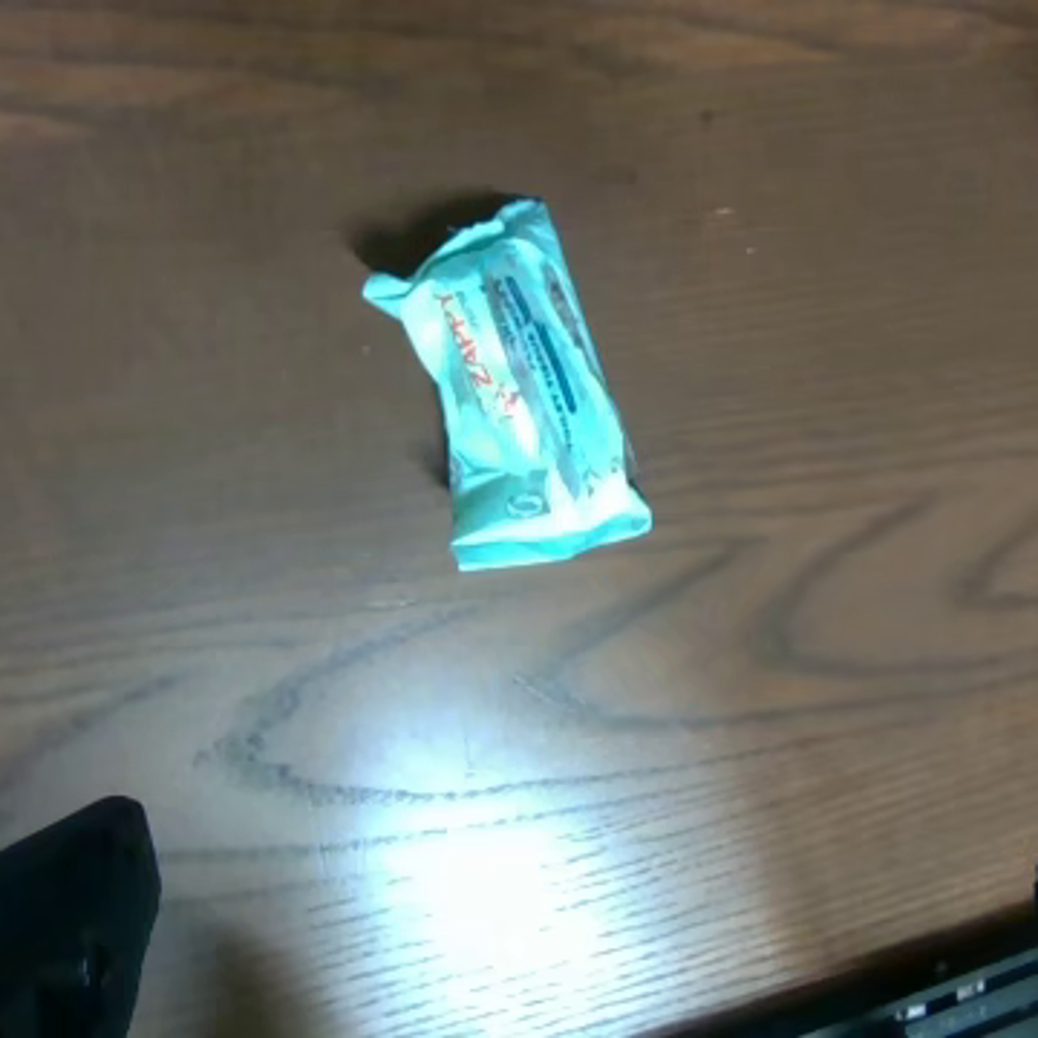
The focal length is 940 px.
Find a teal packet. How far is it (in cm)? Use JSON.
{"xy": [485, 307], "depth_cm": 30.0}
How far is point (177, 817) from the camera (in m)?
0.333
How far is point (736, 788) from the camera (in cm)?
39.0
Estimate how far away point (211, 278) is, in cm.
31.6
